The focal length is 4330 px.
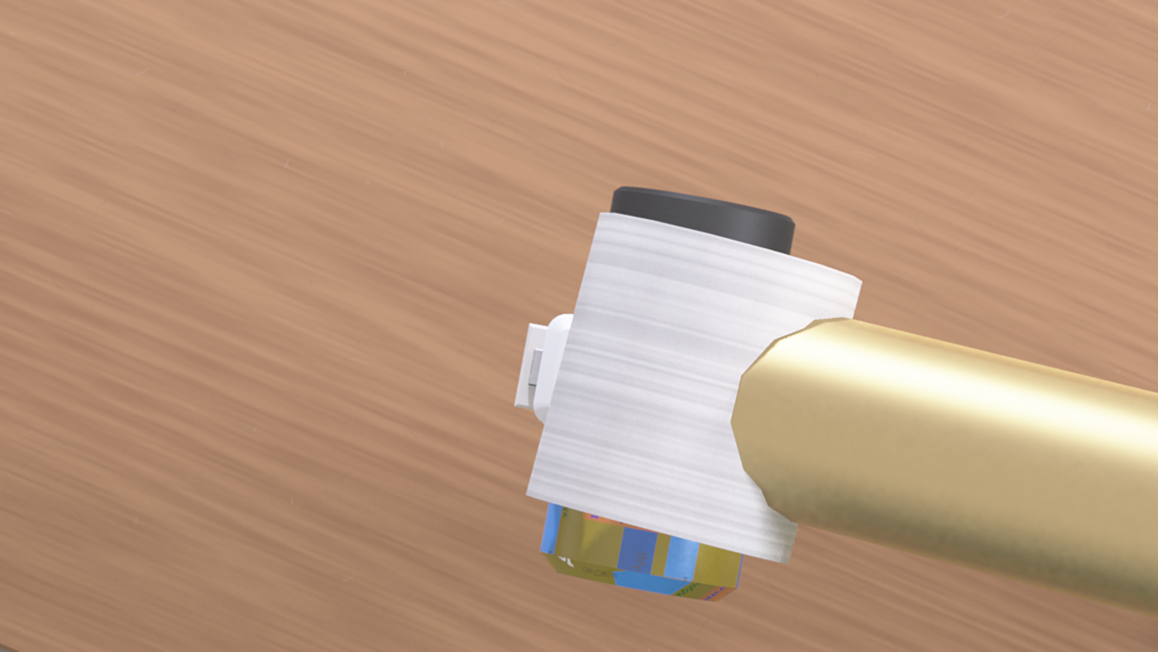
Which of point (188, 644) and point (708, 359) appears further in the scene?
point (188, 644)

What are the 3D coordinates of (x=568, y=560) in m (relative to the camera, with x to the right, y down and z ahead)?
(-0.004, 0.082, 1.506)

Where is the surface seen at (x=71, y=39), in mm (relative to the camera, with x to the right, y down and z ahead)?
(-211, -119, 1801)

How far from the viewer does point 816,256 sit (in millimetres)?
1800

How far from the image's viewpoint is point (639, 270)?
1268 millimetres

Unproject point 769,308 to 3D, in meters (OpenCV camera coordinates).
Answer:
(0.056, -0.005, 1.263)

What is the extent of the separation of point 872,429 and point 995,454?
0.038 meters

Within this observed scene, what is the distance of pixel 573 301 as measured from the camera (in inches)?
70.83

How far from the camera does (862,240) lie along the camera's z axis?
1800mm

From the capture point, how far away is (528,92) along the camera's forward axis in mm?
1801

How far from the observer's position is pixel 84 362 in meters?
1.798

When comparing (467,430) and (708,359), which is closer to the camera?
(708,359)

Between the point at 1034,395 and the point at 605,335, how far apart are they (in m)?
0.130

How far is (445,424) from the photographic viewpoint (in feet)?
5.897

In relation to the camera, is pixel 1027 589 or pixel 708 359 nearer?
pixel 708 359

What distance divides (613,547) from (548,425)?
21.0 centimetres

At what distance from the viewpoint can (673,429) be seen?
49.58 inches

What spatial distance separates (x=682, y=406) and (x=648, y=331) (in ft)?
0.081

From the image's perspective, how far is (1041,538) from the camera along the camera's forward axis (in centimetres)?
122.4

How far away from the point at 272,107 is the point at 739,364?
0.577 m

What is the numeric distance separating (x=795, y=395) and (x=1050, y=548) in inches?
3.46
